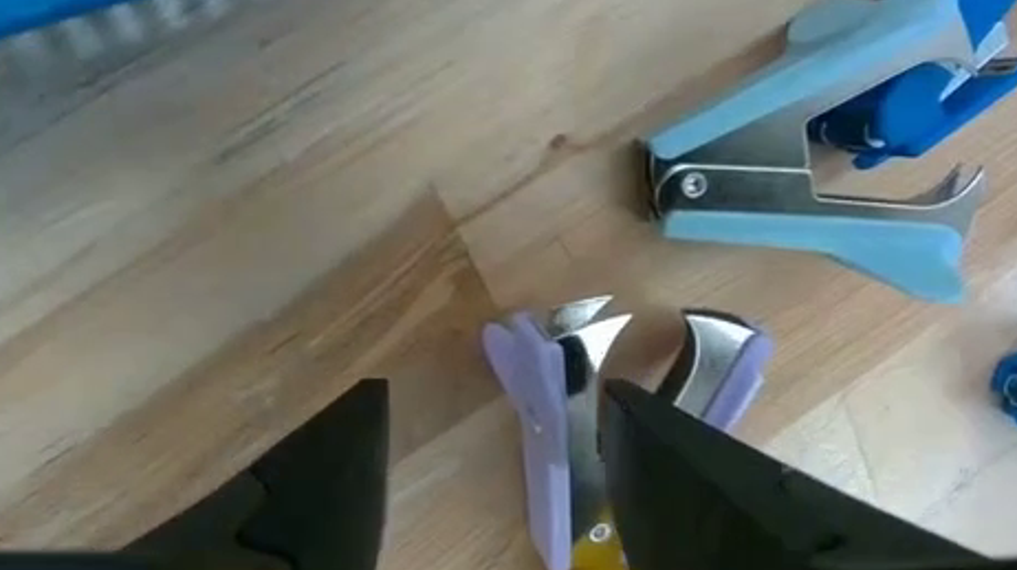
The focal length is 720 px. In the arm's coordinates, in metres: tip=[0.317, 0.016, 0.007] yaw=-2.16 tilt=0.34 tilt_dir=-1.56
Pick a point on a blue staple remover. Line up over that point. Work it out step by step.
Blue staple remover: at (848, 212)
Spot straight below the gripper: (460, 374)
Gap right in the image ≈ 0.061 m
Gap up in the image ≈ 0.029 m
Image right, in the arm's axes = (cos(yaw), sin(yaw)) = (cos(-2.16), sin(-2.16)) = (-0.556, -0.831)
Image up, in the arm's axes = (-sin(yaw), cos(yaw)) = (0.831, -0.556)
Move = gap right · image right + gap up · image up = 0.061 · (-0.556, -0.831) + 0.029 · (0.831, -0.556) = (-0.010, -0.067) m
Target = tip + move = (0.317, 0.016) + (-0.010, -0.067) = (0.307, -0.051) m
Length of the move = √((-0.010)² + (-0.067)²) = 0.068 m
Lined up before moving (within 0.02 m)? 0.068 ≥ 0.02, so no
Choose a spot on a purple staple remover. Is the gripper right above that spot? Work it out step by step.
Purple staple remover: at (544, 509)
Spot straight below the gripper: (460, 374)
Gap right in the image ≈ 0.012 m
Gap up in the image ≈ -0.023 m
Image right, in the arm's axes = (cos(yaw), sin(yaw)) = (cos(-2.16), sin(-2.16)) = (-0.556, -0.831)
Image up, in the arm's axes = (-sin(yaw), cos(yaw)) = (0.831, -0.556)
Move = gap right · image right + gap up · image up = 0.012 · (-0.556, -0.831) + (-0.023) · (0.831, -0.556) = (-0.026, 0.003) m
Target = tip + move = (0.317, 0.016) + (-0.026, 0.003) = (0.291, 0.019) m
Length of the move = √((-0.026)² + 0.003²) = 0.026 m
Lined up (within 0.02 m)? 0.026 ≥ 0.02, so no
